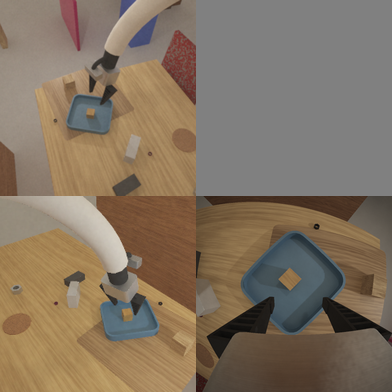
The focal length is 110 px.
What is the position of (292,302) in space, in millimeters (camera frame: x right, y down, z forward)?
(-3, 18, 230)

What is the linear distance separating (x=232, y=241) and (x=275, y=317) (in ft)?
0.72

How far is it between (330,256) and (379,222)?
1.35 metres

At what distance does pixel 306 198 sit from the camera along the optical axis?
45.6 centimetres

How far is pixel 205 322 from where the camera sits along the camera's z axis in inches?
9.21

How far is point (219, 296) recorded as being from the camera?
9.12 inches

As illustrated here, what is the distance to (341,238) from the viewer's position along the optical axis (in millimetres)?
228

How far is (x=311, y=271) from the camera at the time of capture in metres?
0.23

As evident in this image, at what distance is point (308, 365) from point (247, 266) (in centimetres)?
24.3

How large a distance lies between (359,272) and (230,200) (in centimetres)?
93.4

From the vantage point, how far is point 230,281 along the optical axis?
23.1cm

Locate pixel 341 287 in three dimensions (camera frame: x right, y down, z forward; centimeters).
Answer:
(9.8, -1.3, 21.0)

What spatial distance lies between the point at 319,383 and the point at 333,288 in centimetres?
22.4

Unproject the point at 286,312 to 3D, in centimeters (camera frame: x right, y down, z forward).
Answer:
(-1.7, 3.9, 23.1)

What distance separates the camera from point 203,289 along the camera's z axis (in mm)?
193

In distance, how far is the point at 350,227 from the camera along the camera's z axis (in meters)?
0.23

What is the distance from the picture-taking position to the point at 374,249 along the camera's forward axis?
0.23 metres
